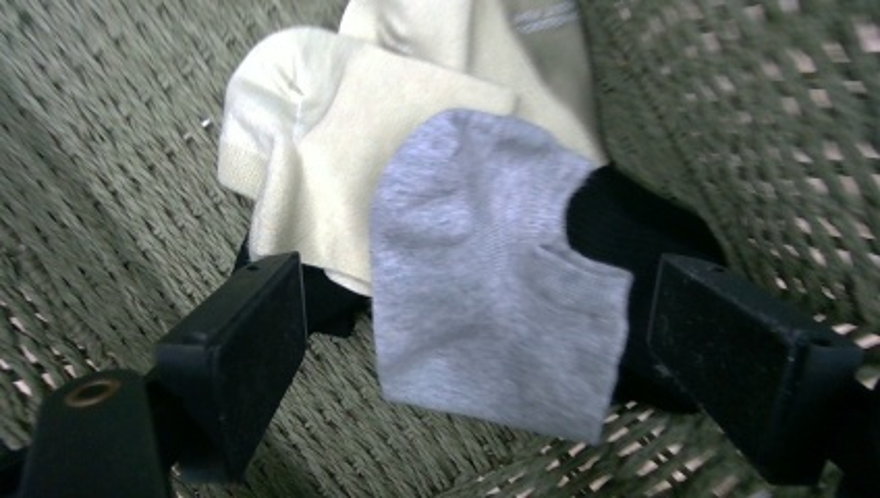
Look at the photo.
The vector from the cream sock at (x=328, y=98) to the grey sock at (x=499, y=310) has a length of 9 centimetres.
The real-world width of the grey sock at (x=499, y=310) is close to 7 centimetres.
